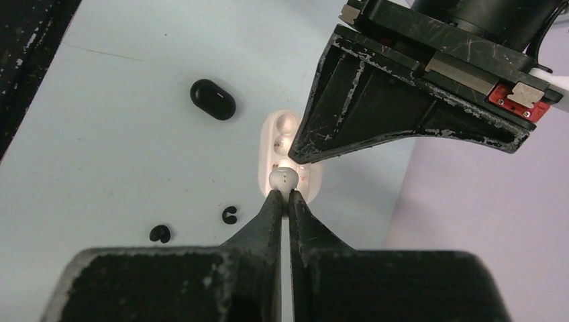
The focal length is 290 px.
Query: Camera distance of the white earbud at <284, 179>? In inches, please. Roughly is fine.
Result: About 6 in.
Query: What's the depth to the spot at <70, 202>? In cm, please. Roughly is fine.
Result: The spot at <70, 202> sits about 32 cm away.
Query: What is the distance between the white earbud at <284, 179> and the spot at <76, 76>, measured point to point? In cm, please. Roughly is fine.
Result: approx 30 cm
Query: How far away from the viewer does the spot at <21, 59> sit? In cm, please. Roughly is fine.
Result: Its depth is about 28 cm.
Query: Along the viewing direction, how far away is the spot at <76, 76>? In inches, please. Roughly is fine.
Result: It's about 12 in away.
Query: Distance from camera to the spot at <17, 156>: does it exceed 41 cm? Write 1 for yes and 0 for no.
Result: 0
